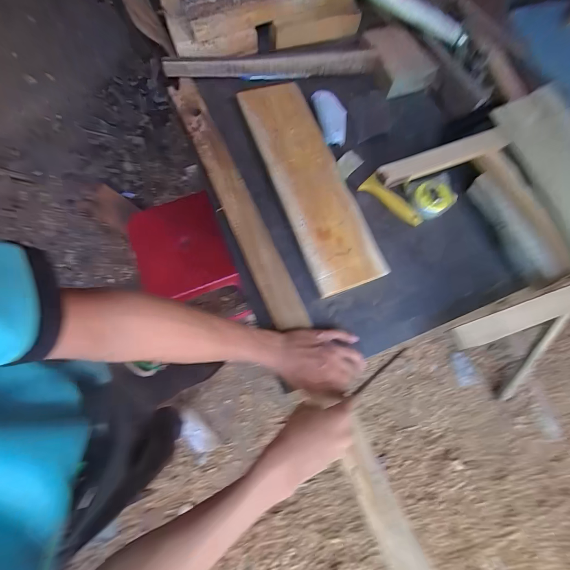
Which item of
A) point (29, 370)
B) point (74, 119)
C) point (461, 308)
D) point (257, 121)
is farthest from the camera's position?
point (74, 119)

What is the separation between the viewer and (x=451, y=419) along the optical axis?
3.363 ft

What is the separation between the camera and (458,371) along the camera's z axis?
104.2 centimetres

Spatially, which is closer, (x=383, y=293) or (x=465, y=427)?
(x=383, y=293)

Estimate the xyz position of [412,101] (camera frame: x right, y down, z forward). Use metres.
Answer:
(0.249, -0.357, 0.547)

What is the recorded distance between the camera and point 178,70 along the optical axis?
1.738ft

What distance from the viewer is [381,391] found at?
1.07 m

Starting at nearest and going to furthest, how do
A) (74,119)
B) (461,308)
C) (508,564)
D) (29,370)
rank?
(29,370), (461,308), (508,564), (74,119)

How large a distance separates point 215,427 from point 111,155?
1.33m

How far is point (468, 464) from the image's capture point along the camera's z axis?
0.97m

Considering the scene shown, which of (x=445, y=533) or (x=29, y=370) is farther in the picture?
(x=445, y=533)

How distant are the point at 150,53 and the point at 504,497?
2.44m

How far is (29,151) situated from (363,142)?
5.763 ft

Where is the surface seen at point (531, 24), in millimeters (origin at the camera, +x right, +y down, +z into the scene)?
(587, -620, 667)

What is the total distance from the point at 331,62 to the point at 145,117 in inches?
52.45

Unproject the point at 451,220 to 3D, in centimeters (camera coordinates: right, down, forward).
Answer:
(28.5, -11.1, 47.8)

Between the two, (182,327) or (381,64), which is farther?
(381,64)

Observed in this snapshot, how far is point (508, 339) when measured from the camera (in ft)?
3.31

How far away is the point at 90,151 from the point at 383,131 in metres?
1.49

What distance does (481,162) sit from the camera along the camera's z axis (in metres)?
0.46

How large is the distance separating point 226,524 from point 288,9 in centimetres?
79.8

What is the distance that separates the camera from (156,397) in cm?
56.0

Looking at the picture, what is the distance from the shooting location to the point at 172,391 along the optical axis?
0.61m
